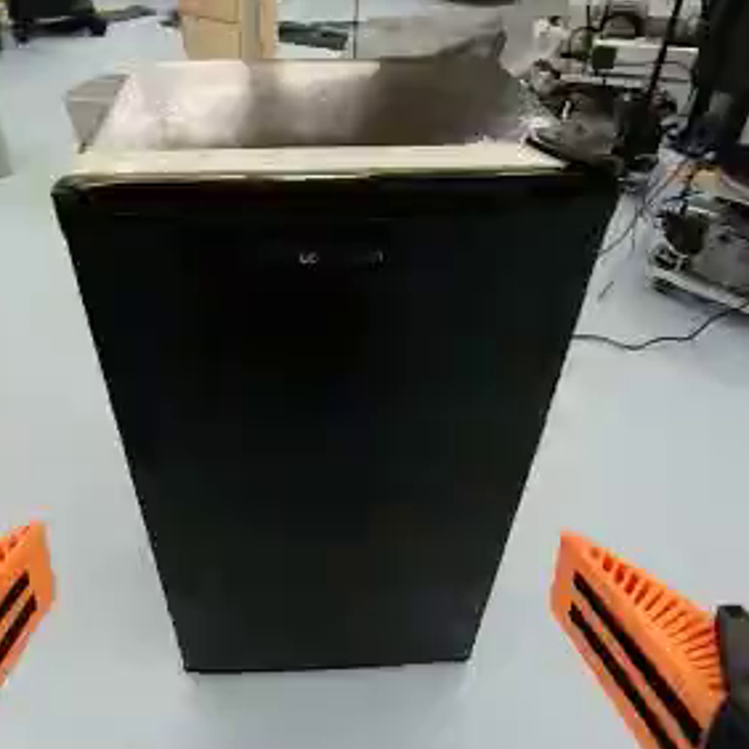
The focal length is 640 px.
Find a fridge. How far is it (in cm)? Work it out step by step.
Position in the image: (322, 365)
Opposite edges: (103, 373), (567, 349)
Span in the image = sqrt((567 - 103)^2 + (373 - 349)^2) = 465 px
Real span: about 45.9 cm
Depth = focal length * real span / span in the image = 640 * 45.9 / 465 = 63.2 cm
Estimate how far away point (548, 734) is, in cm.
92.9
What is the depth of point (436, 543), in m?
0.817
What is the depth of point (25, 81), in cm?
378.3
